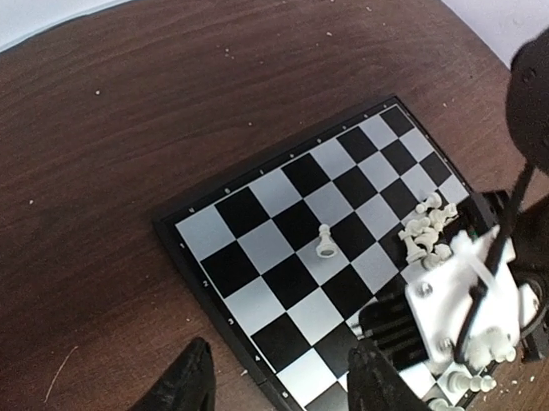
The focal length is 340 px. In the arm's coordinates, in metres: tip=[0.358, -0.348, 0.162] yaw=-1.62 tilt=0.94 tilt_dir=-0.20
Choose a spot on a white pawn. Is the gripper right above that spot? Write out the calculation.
White pawn: pixel (327, 248)
Where the gripper would land: (239, 350)
Offset right in the picture: about 0.059 m
Offset up in the picture: about 0.075 m
Picture right, in the arm's axes = (cos(yaw), sin(yaw)) = (cos(-1.62), sin(-1.62)) = (-0.049, -0.999)
Picture up, in the arm's axes = (-sin(yaw), cos(yaw)) = (0.999, -0.049)
Move = offset right * picture right + offset up * picture up = 0.059 * (-0.049, -0.999) + 0.075 * (0.999, -0.049) = (0.072, -0.063) m
Target = tip + move = (0.358, -0.348) + (0.072, -0.063) = (0.430, -0.411) m
Distance to move = sqrt(0.072^2 + (-0.063)^2) = 0.096 m
Lined up (within 0.02 m)? 0.096 >= 0.02, so no
